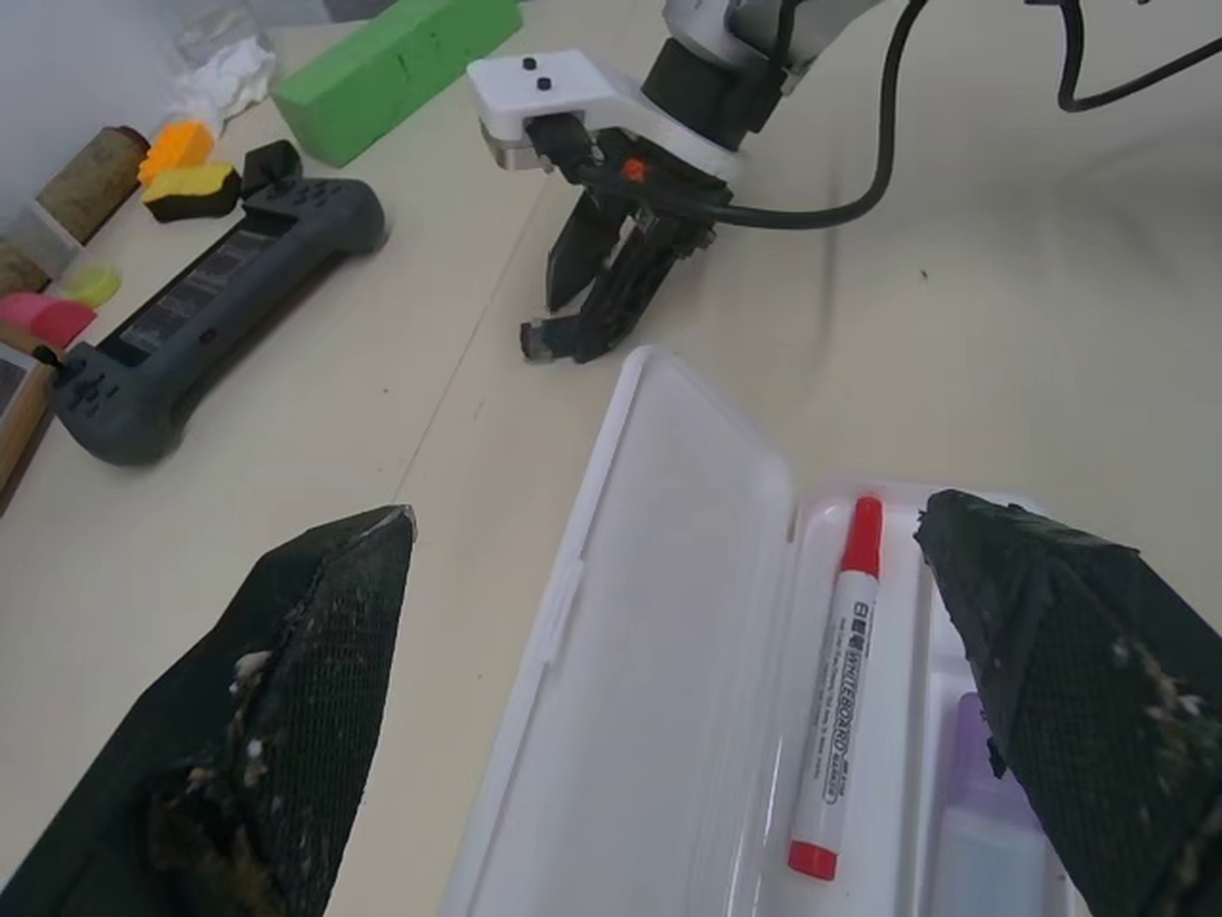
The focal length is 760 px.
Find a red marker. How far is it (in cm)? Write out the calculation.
Location: (850, 619)
Edge pixels: (810, 873), (873, 497)
Apparent span = √((873 - 810)² + (873 - 497)²) = 381 px
Actual span ≈ 12.9 cm
Distance = focal length · actual span / apparent span = 760 · 12.9 / 381 = 25.7 cm
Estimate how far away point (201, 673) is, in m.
0.063
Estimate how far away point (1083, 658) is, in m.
0.069
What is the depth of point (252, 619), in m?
0.068
